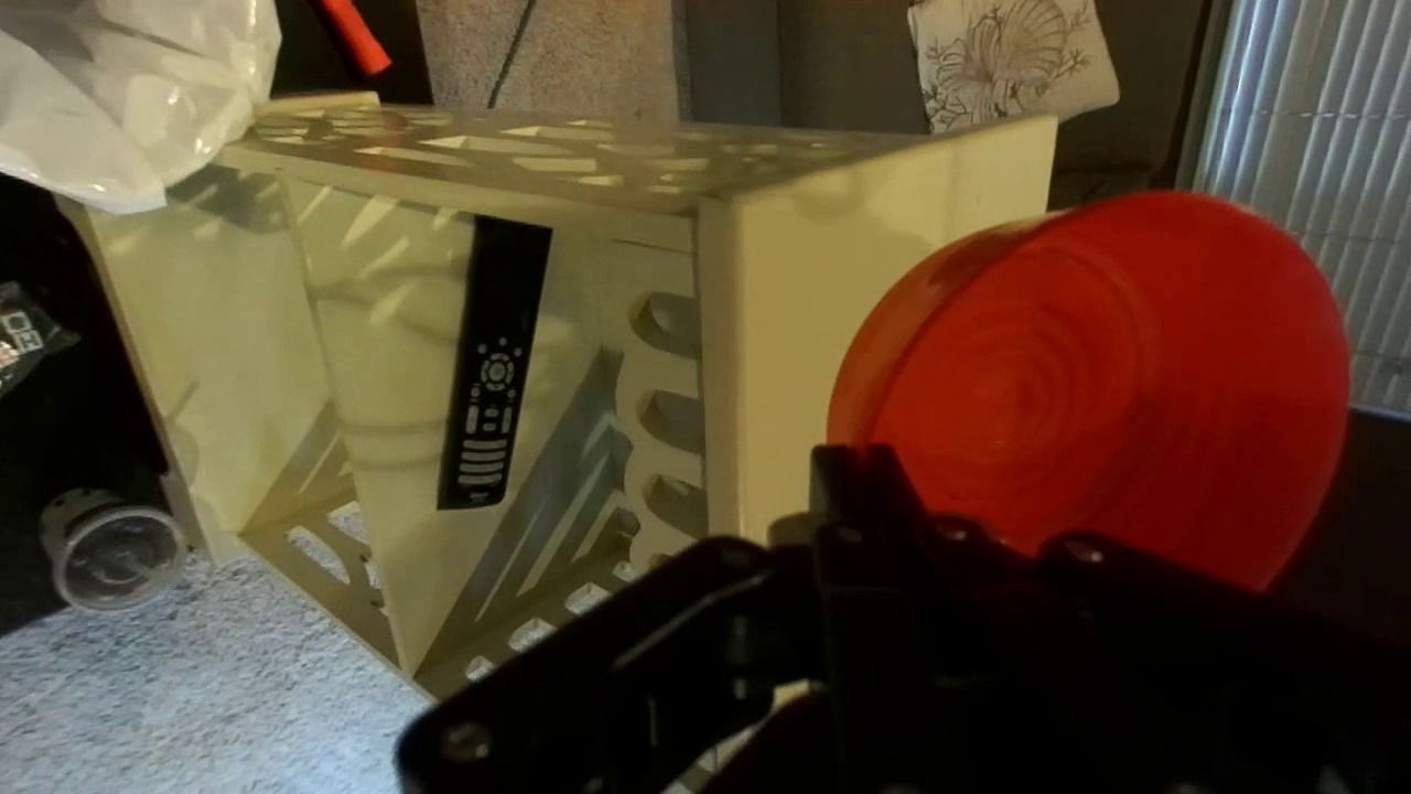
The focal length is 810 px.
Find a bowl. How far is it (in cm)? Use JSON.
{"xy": [1102, 375], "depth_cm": 21.0}
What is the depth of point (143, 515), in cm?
66.4
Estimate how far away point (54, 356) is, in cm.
72.2
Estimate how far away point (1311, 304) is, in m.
0.181
